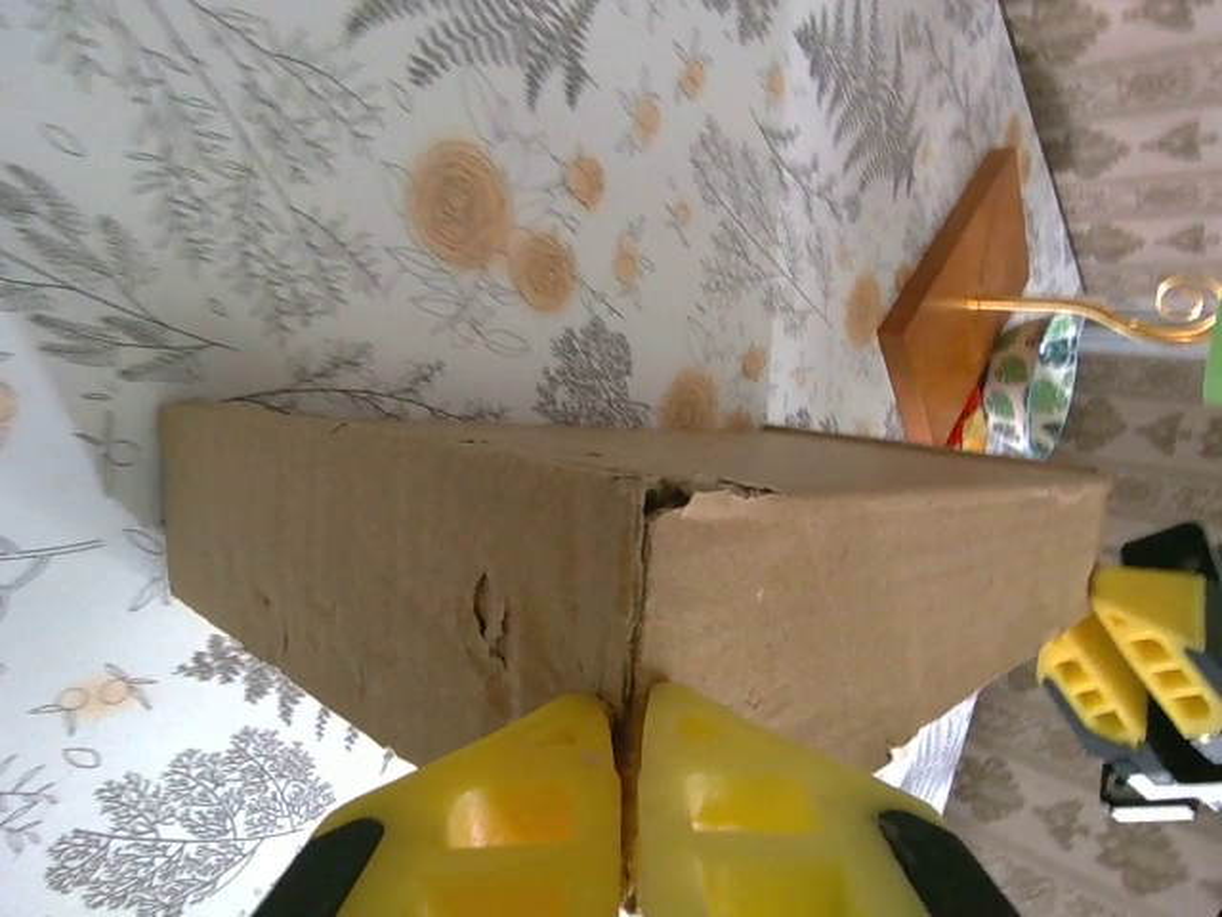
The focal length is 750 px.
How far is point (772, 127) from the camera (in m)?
0.357
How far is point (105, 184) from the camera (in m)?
0.174
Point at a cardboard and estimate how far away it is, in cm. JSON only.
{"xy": [443, 577], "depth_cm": 11.7}
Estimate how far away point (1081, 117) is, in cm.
61.4
